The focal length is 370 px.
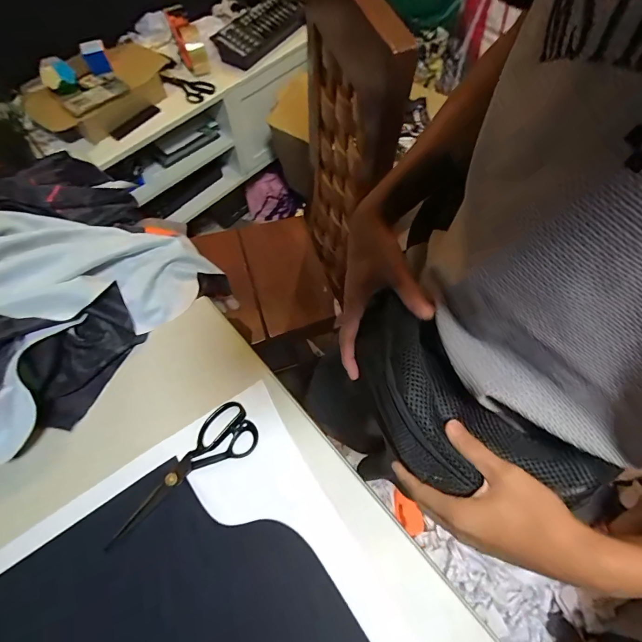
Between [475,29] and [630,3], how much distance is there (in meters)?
1.230

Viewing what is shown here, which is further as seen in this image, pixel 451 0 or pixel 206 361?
pixel 451 0

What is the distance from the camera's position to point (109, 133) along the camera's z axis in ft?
3.276

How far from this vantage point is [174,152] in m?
1.173

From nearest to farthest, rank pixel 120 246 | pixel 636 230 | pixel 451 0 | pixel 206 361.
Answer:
pixel 636 230
pixel 120 246
pixel 206 361
pixel 451 0

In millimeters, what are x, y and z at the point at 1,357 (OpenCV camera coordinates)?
(-449, 51, 516)

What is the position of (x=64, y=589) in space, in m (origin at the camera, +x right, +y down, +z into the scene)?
(-0.317, 0.332, 0.455)

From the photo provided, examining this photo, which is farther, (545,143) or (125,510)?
(125,510)

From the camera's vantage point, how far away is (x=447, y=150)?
1.142 feet

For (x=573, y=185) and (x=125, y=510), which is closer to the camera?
(x=573, y=185)

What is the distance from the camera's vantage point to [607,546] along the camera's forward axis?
0.789 feet

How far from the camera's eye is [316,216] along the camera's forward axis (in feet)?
3.629

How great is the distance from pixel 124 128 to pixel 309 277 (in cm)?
63.7

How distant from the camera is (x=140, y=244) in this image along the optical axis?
61.2 cm

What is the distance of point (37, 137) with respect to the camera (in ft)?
3.018

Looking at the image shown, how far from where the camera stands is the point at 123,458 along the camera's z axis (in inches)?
23.43

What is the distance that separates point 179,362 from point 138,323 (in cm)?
9.5

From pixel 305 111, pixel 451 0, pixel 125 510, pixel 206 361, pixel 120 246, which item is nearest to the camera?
pixel 125 510

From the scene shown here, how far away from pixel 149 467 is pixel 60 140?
2.957 feet

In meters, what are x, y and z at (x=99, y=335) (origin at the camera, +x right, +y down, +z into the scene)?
(-0.365, 0.024, 0.607)

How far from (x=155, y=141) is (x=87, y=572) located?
3.378 ft

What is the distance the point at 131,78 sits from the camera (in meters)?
1.030

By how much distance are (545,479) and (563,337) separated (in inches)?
5.66
